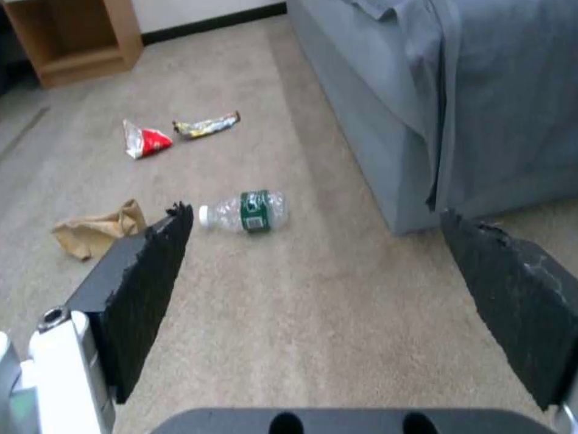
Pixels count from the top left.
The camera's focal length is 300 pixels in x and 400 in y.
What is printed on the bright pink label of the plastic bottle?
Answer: The label is green, not pink.
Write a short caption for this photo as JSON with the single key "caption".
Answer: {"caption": "Litter scattered on the floor in front of a robot gripper"}
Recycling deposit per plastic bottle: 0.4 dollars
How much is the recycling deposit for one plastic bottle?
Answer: The deposit is 0.4 dollars per bottle.
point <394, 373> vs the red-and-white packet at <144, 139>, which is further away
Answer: the red-and-white packet at <144, 139>
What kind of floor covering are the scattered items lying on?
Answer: They are lying on a beige carpet.
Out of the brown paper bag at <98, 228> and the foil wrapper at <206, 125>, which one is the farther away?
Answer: the foil wrapper
